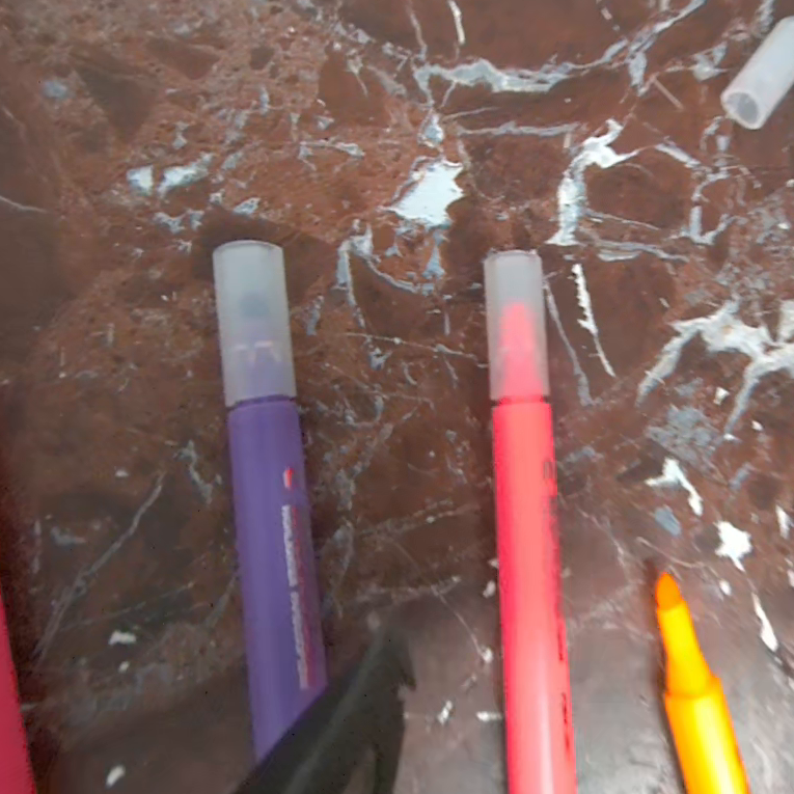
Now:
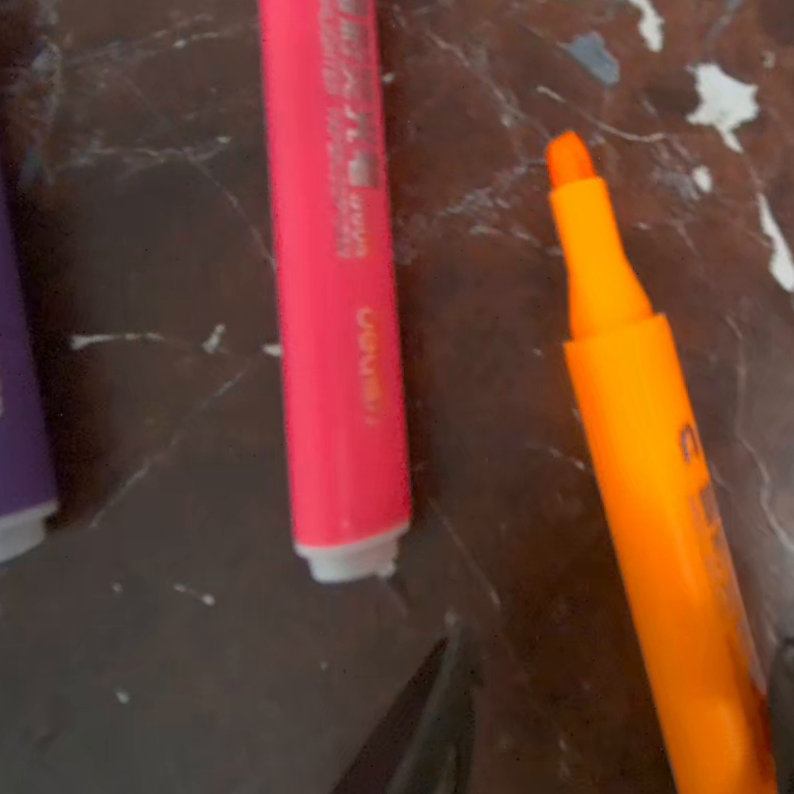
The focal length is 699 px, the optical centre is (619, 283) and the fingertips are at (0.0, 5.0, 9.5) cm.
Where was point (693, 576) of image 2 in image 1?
out of view
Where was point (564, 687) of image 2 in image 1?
out of view
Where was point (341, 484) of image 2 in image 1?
out of view
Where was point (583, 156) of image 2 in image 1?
[676, 590]
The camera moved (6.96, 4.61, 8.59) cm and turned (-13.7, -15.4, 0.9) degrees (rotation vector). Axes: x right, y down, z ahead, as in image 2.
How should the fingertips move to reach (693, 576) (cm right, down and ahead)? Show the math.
In image 1: out of view, so can't triangulate
Depth by eye: about 9.3 cm
Right of the camera: about 1.0 cm
Down from the camera: about 3.7 cm
From the fingertips = (right, down, depth) - fingertips = (1.0, 3.7, 9.3) - (0.0, 5.0, 9.5) = (1.0, -1.3, -0.2) cm
Between the fingers? maybe
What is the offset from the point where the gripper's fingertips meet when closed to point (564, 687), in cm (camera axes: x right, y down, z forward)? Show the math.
In image 1: out of view, so can't triangulate
Depth by eye: about 10.5 cm
Right of the camera: about -0.8 cm
Down from the camera: about 5.7 cm
From the fingertips = (right, down, depth) - fingertips = (-0.8, 5.7, 10.5) - (0.0, 5.0, 9.5) = (-0.8, 0.7, 1.0) cm
Between the fingers? maybe
